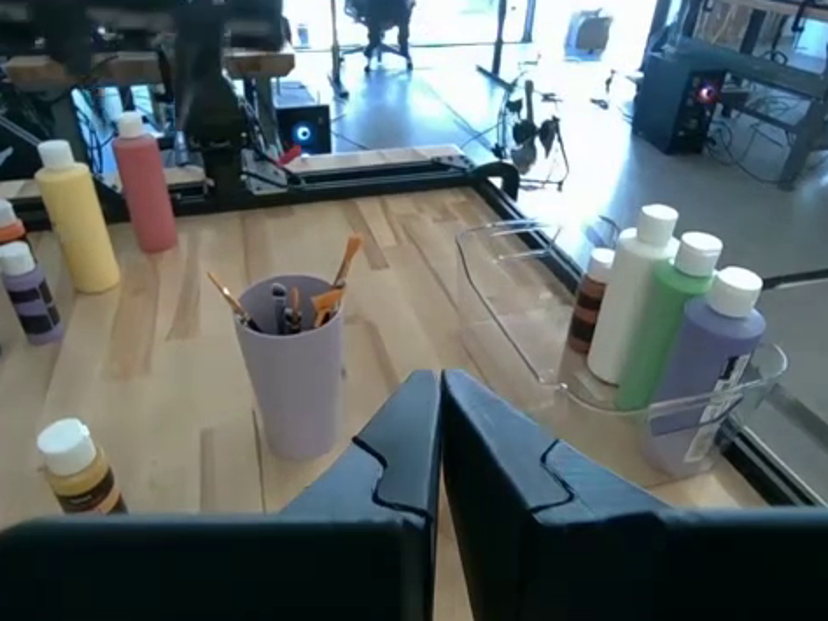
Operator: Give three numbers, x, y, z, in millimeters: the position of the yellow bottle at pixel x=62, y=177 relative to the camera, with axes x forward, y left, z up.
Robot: (553, 329, 122)
